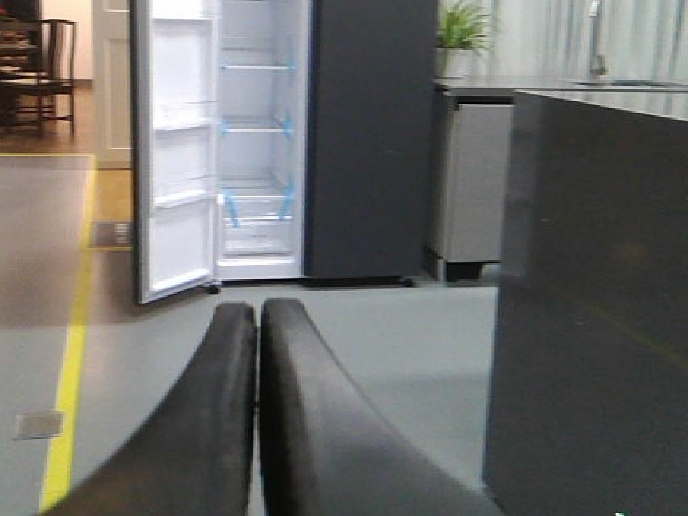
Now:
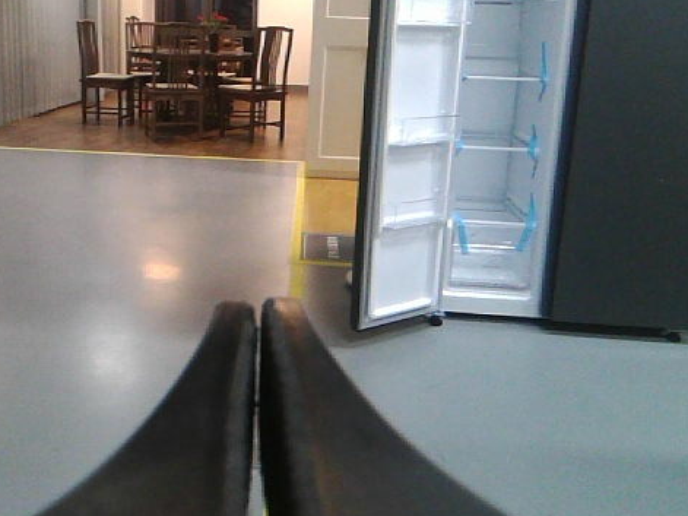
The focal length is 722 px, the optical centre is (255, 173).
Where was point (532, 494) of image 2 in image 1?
hidden
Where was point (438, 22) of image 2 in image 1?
[192, 16]
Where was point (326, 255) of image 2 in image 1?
[114, 240]
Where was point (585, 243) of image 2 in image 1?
[331, 207]
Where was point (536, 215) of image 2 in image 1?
[294, 187]
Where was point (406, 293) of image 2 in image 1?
[184, 266]
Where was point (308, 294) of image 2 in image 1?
[96, 277]
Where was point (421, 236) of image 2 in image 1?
[193, 212]
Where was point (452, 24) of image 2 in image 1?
[204, 18]
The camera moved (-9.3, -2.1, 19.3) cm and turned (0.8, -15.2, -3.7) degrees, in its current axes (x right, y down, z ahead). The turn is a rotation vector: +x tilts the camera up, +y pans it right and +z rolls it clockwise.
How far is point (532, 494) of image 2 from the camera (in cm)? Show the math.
Match in image 1: hidden, so can't triangulate
Depth by eye ~ 161.0 cm
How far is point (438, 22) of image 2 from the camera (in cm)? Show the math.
Match in image 1: (192, 16)
Lens distortion: small
Corrected for the turn = (192, 16) rotated by (-0.8, 15.2, 3.7) degrees = (395, 27)
Shift in x = 395 - 438 = -43 px
Pixels from centre = 395 - 255 = 140 px
Depth = (focal length * move right - pixels from centre * move ahead) / shift = (722 * (-9.3) - 140 * 19.3) / (-43) = (-6714.6 - 2702) / (-43) = -9416.6 / (-43) = 219.0 cm
